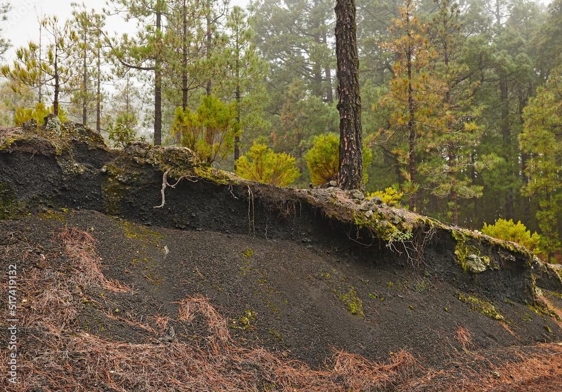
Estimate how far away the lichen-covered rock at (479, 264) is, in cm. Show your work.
Edges: (466, 263), (489, 263)
Physical size ≈ 34.6 cm
Size in pixels = 489 − 466 = 23 px
Focal length ≈ 310 px
Depth = focal length × physical size ÷ size in pixels = 310 × 34.6 ÷ 23 = 466.3 cm
